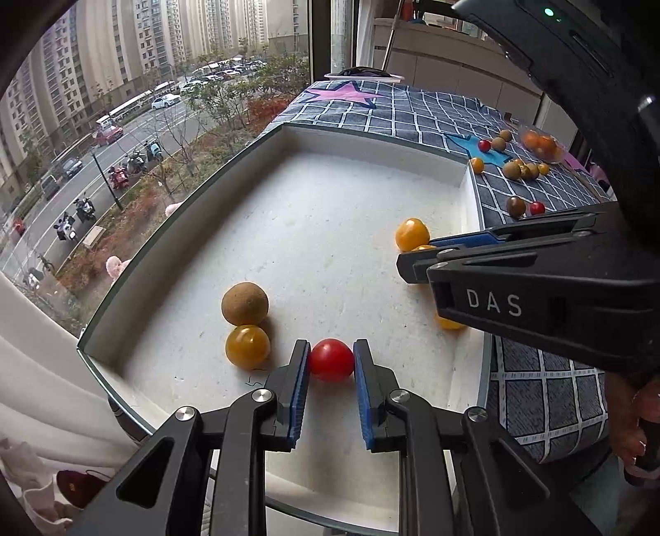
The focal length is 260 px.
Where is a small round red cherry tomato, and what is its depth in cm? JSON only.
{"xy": [332, 358], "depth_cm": 10.8}
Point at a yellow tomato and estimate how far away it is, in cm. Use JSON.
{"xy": [247, 345], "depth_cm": 11.4}
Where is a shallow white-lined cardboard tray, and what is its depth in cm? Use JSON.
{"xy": [373, 142], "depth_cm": 23.2}
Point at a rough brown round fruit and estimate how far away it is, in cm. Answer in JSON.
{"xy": [245, 303], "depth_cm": 12.4}
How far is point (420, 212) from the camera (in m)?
0.20
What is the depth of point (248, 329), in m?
0.12
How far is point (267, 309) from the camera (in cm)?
13.6
